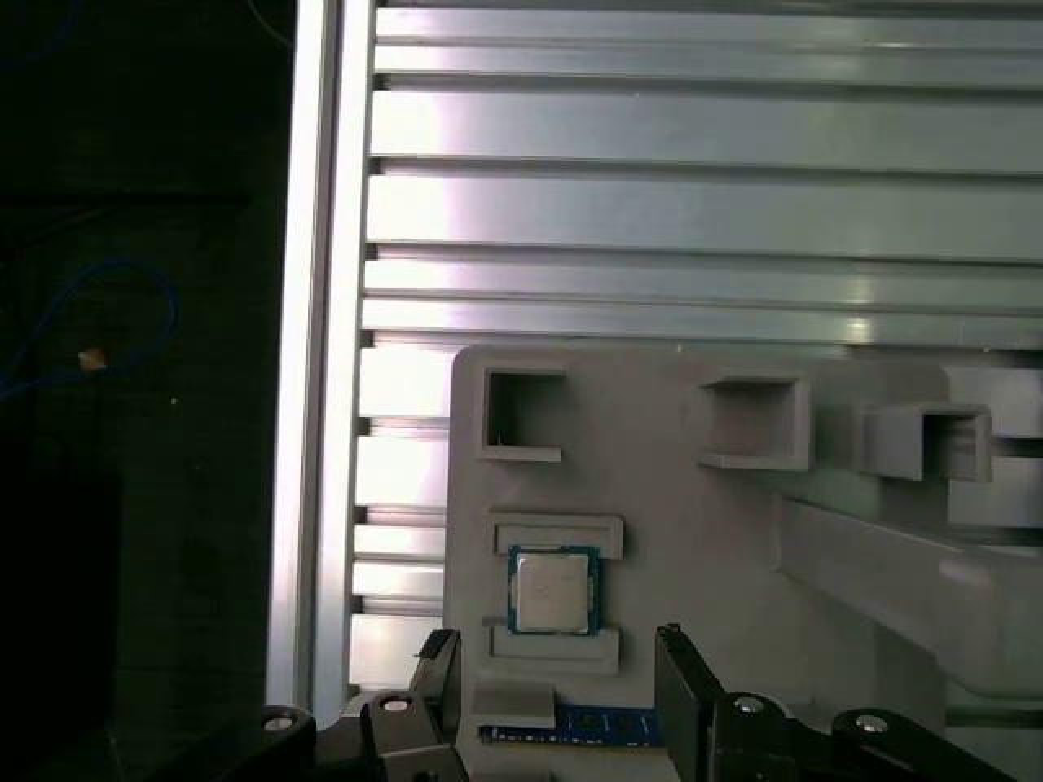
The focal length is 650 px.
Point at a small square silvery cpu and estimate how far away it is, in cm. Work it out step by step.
Position in the image: (556, 582)
Edges: (509, 590), (597, 590)
Apparent span = 597 - 509 = 88 px
Real span ~ 3.6 cm
Depth = focal length * real span / apparent span = 650 * 3.6 / 88 = 26.6 cm
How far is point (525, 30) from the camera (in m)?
0.30
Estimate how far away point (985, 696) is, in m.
0.14
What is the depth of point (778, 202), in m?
0.29
